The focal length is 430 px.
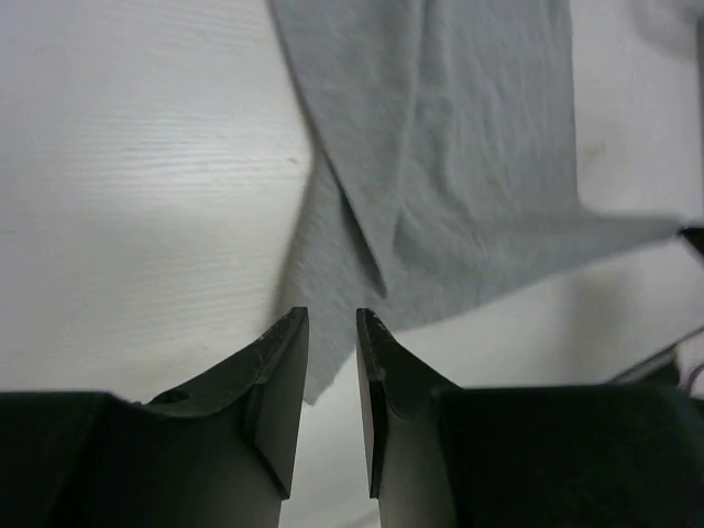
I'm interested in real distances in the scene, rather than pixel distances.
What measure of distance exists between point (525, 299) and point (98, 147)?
312mm

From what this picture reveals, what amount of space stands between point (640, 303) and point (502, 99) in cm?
29.8

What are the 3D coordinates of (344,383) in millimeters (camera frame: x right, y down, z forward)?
(1, 66, 251)

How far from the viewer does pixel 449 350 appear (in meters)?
0.299

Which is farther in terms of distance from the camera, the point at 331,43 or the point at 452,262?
the point at 452,262

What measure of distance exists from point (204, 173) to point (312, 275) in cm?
7.8

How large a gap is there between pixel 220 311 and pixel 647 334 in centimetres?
48.4

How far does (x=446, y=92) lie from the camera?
0.965 ft

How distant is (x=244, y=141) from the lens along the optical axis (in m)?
0.216

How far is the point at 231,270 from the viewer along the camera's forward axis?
8.37 inches

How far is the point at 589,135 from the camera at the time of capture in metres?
0.403

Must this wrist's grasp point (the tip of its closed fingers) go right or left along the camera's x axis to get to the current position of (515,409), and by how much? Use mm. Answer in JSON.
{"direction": "right", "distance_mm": 18}

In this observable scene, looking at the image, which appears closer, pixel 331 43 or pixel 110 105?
pixel 110 105

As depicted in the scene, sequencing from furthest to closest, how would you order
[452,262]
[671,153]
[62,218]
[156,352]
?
[671,153] → [452,262] → [156,352] → [62,218]

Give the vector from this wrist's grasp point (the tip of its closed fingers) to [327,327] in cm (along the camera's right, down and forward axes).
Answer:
(-0.5, 1.6, 9.4)

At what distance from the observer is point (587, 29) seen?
401 mm

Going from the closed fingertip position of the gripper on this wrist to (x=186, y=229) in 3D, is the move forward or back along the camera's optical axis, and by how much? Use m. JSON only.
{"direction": "forward", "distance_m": 0.051}

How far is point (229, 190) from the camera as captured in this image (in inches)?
8.34

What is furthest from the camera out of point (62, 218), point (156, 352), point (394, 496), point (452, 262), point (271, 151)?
point (452, 262)

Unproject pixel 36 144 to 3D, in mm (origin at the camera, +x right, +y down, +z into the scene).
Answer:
(-122, -50, 168)

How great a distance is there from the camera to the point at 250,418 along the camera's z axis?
0.072 meters

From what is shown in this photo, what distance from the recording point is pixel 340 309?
0.249m

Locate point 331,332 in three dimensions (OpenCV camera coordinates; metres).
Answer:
(-0.007, 0.036, 0.245)

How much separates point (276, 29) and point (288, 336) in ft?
0.601

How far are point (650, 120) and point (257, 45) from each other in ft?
1.550

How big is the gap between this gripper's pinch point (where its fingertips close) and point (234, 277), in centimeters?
8.2

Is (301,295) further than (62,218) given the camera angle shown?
Yes
